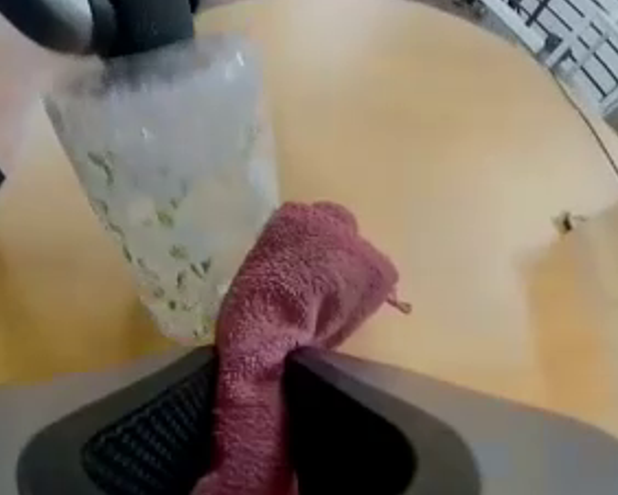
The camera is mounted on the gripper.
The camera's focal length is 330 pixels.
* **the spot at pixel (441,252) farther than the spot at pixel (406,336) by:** 3.4 cm
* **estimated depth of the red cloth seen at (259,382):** 9.9 cm
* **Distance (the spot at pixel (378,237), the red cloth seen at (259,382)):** 15.9 cm
